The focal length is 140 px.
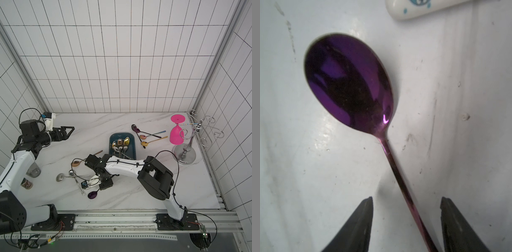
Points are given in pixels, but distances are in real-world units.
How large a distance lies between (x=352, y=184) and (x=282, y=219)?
2.59 inches

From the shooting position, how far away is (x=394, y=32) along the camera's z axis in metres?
0.083

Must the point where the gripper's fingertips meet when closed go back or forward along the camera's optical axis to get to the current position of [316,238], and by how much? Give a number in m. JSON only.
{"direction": "forward", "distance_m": 0.034}

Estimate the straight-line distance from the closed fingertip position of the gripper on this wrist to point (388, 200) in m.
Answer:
0.022

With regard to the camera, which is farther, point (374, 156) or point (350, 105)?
point (374, 156)

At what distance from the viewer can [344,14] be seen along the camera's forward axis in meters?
0.084

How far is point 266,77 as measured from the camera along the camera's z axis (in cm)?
9.9

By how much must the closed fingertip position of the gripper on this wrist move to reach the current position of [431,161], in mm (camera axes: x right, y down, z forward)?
(19, -26, 5)

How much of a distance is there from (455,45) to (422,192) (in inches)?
3.86

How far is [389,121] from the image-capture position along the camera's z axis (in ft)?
0.308

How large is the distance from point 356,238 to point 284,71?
0.097 metres

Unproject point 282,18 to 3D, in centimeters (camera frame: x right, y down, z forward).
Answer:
(-5.8, -5.7, 8.9)

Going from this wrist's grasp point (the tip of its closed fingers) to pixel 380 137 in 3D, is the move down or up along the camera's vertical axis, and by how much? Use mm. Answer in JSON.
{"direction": "up", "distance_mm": 44}

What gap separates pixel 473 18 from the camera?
75mm

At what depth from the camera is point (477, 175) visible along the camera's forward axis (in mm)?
97

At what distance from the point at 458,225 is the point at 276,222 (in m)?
0.140

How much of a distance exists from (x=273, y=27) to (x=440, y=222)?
16.9 centimetres

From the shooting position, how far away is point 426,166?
0.331 feet

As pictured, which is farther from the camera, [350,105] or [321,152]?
[321,152]

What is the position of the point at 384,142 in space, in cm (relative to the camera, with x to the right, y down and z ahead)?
(0.0, 1.1, 9.9)

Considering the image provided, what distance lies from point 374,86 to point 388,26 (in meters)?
0.034

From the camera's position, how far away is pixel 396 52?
0.085m

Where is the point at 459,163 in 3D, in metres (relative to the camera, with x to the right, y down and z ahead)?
(0.055, 0.026, 0.097)

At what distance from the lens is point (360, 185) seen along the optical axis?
11.0cm

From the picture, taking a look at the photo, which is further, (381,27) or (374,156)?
(374,156)
